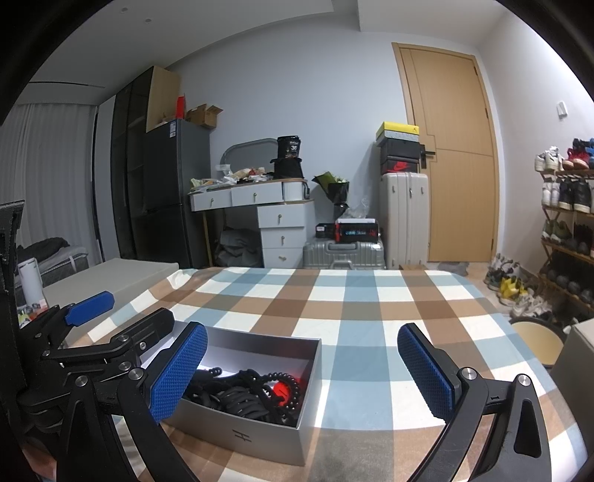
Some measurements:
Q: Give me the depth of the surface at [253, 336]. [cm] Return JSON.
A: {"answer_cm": 20.5}
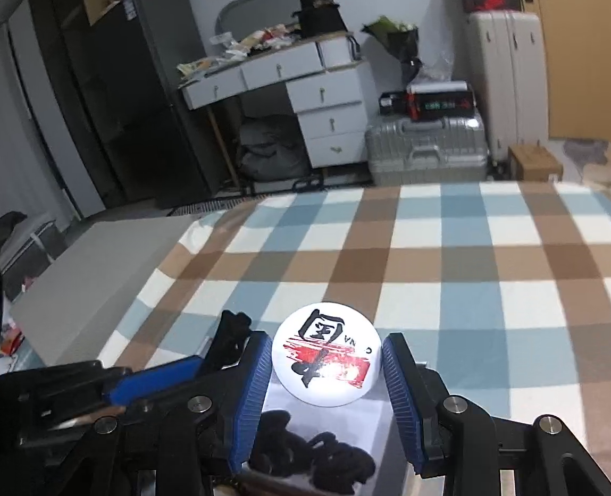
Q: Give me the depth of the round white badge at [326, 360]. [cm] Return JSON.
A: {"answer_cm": 11.5}
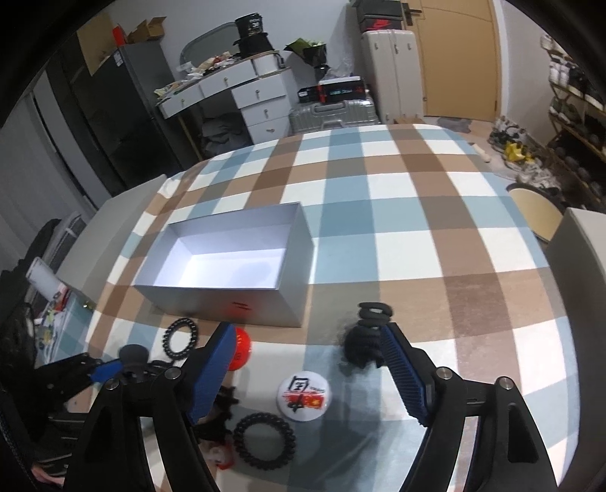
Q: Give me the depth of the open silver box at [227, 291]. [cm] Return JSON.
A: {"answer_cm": 17.0}
